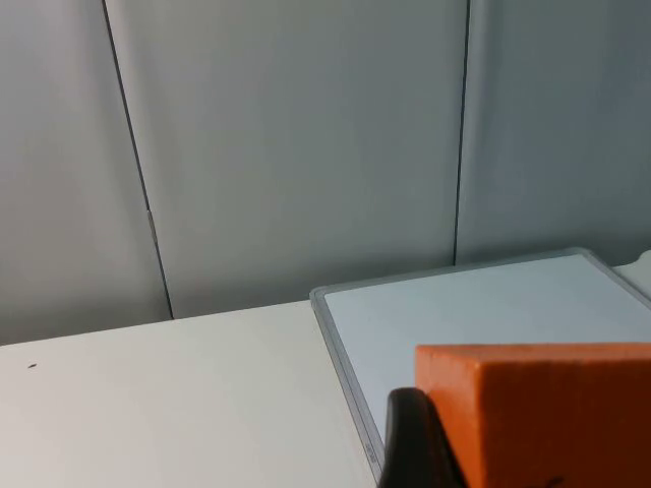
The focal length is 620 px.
the orange cube at (539, 408) depth estimate (centimetres) = 9.3
nearer the camera, pixel (192, 397) or pixel (335, 158) = pixel (192, 397)
true distance pixel (600, 377) to the orange cube at (539, 408) (centimetres) = 1.0
depth to pixel (379, 181) (centimetres) = 81.1
depth of pixel (341, 193) (centimetres) = 81.1
